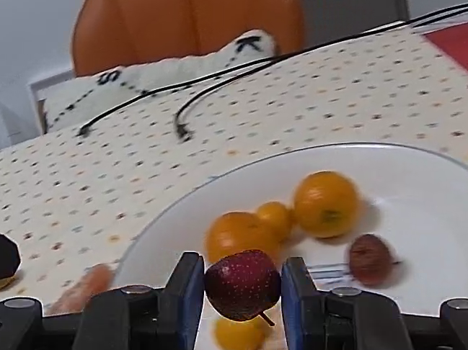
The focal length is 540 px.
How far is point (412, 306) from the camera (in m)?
0.246
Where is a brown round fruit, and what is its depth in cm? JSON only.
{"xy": [368, 255], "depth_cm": 26.4}
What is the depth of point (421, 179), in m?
0.299
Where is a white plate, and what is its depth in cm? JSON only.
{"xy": [440, 216], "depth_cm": 28.0}
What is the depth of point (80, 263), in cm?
36.7
